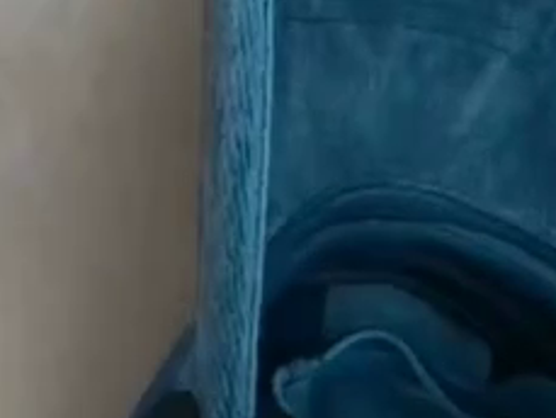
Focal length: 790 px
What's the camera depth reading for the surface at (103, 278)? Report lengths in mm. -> 169
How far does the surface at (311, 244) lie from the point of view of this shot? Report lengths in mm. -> 175
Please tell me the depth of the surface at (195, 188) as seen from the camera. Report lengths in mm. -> 175
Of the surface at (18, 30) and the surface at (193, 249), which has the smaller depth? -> surface at (18, 30)
